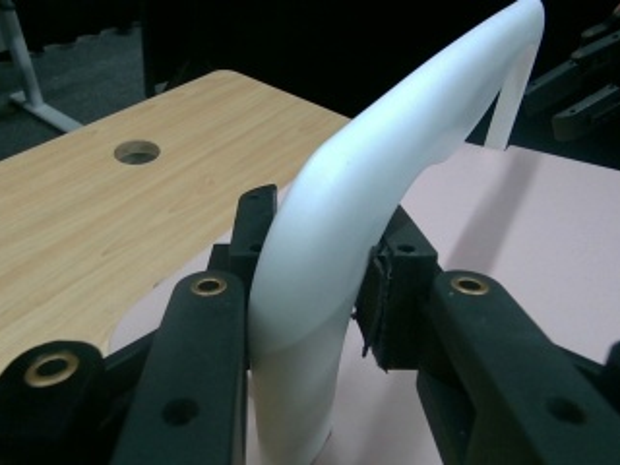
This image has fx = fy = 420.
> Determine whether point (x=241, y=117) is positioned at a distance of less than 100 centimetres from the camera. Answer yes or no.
yes
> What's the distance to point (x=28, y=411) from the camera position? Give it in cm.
5.1
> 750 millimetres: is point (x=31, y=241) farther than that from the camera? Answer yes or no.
no
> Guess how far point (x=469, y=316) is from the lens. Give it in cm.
7.1
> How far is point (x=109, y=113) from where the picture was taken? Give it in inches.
66.8
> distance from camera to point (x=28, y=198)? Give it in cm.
38.0
